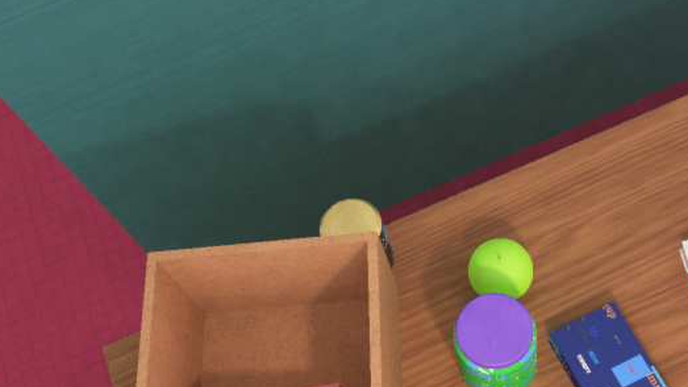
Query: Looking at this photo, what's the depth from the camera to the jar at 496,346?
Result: ~37.9 inches
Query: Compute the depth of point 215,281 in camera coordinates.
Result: ~43.3 inches
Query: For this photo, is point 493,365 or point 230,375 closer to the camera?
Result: Point 493,365
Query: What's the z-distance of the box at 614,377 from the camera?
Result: ~40.1 inches
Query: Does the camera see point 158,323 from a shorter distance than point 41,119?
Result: Yes
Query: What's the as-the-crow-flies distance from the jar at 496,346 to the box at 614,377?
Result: ~6.3 inches
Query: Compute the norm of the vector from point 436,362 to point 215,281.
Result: ~11.0 inches
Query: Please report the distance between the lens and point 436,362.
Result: ~43.5 inches
